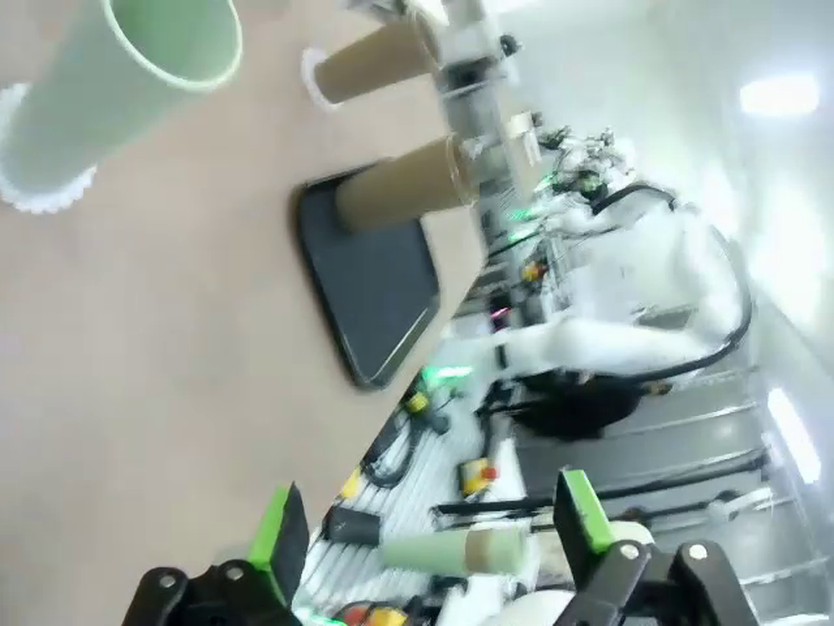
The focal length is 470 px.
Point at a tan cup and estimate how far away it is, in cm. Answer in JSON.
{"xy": [430, 179], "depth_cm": 50.5}
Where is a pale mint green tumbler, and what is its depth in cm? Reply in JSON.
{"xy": [134, 59], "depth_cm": 14.1}
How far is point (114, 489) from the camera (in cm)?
24.8
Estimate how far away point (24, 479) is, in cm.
19.0
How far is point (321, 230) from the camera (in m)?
0.526
